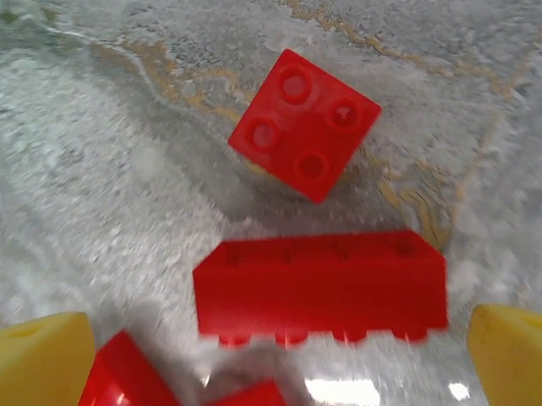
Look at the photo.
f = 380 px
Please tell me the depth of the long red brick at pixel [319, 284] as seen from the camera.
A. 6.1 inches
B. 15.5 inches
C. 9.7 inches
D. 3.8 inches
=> D.
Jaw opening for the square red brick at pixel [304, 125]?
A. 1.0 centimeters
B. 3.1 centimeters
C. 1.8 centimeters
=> B.
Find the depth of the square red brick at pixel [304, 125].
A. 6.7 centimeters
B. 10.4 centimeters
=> B.
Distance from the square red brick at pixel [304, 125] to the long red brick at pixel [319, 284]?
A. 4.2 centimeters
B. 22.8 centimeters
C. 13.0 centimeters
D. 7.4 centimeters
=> A.
